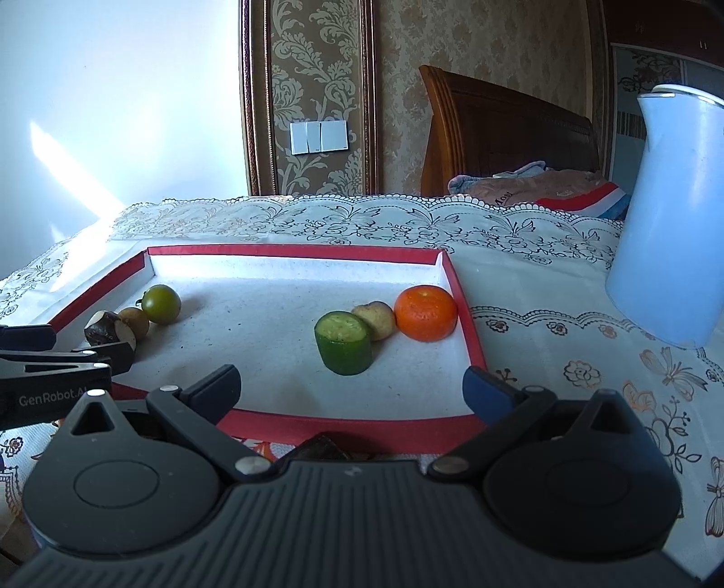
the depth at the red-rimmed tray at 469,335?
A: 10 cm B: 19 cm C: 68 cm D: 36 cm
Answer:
B
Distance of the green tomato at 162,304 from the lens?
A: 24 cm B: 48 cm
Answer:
A
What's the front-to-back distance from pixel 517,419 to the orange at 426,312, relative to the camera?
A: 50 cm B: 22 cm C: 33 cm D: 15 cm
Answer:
D
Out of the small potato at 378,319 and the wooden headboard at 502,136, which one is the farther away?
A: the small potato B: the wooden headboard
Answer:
B
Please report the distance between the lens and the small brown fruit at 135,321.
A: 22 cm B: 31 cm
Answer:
A
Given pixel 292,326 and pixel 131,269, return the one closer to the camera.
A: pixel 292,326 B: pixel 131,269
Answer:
A
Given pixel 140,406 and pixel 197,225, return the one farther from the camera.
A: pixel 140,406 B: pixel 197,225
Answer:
B
